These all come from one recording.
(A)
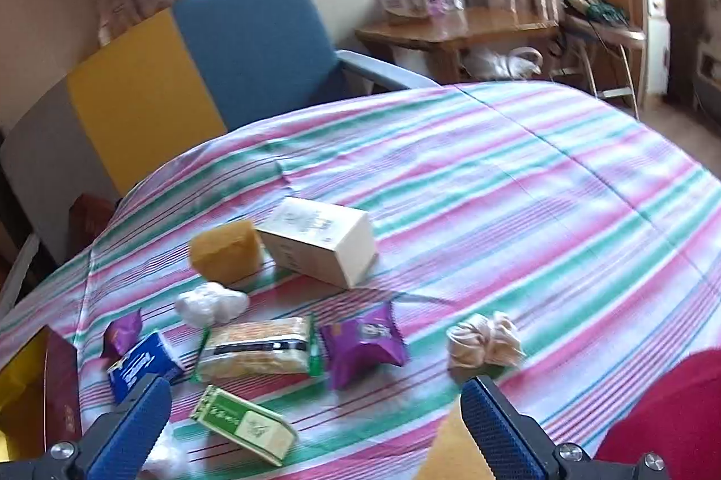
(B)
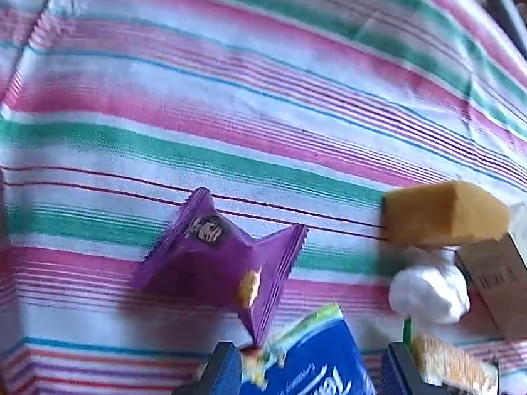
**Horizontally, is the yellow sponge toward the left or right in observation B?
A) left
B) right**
B) right

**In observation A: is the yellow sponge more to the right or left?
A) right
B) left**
B) left

